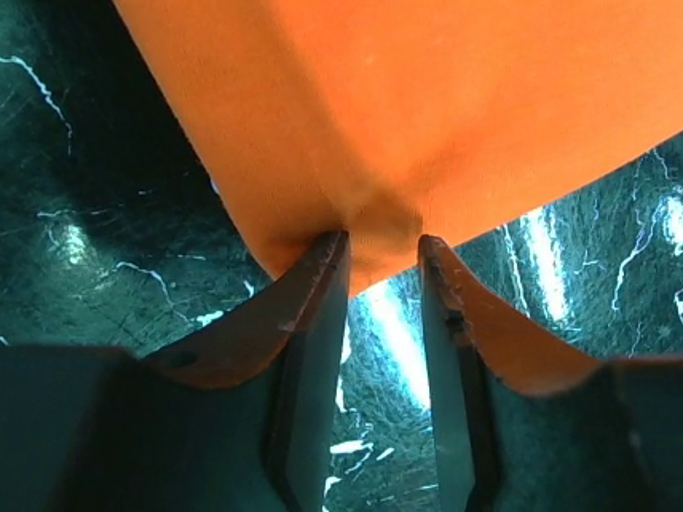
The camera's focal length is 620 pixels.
how far in front of the tool tip is the orange cloth at (414, 8), along the approach
I need it in centimeters. Number only.
2.8
What lateral offset do the fingertips have to make up to be aligned with the orange cloth at (414, 8)? I need it in centimeters. Number only. Positive means right.
+0.7
